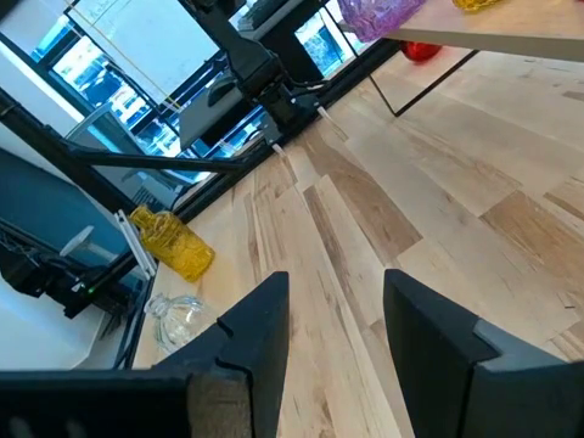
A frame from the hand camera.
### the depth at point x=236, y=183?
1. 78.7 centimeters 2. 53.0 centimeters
1

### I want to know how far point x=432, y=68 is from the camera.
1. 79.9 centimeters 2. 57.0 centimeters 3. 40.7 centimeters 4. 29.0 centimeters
2

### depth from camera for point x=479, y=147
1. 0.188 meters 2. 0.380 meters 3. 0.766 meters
2

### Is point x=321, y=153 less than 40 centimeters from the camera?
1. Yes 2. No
2

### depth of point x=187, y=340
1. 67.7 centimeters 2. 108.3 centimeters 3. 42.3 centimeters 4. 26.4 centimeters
3

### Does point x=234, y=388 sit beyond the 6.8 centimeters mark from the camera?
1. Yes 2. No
2

